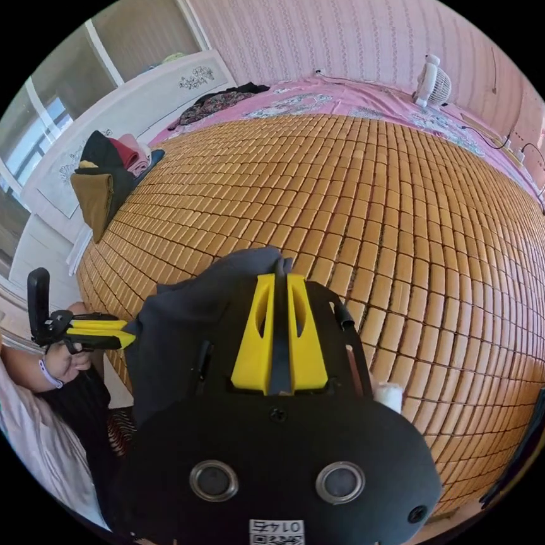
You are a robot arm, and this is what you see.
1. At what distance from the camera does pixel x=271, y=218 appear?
Looks like 238 mm.
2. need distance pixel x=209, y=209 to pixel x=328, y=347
Best guess: 289 mm.
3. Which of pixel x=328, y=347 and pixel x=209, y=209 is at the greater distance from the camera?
Pixel x=209, y=209, I'd say.
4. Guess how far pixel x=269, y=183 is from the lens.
Depth: 275 mm.
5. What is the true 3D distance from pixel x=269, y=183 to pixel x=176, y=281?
I'd say 214 mm.
